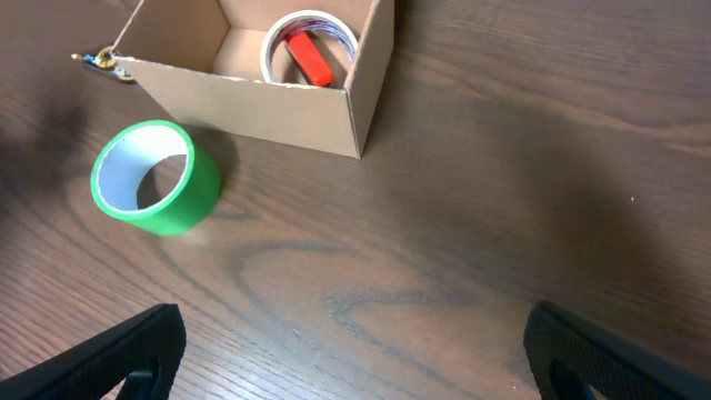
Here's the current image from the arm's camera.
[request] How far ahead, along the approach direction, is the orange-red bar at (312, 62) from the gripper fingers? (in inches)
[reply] 10.7in
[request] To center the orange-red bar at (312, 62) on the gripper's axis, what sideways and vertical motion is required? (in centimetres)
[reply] 3.7cm left, 4.8cm up
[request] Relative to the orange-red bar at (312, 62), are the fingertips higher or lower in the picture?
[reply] lower
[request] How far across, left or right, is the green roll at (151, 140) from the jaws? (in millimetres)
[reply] 181mm left
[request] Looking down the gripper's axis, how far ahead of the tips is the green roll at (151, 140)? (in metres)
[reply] 0.240m
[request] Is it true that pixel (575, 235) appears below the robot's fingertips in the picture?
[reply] no
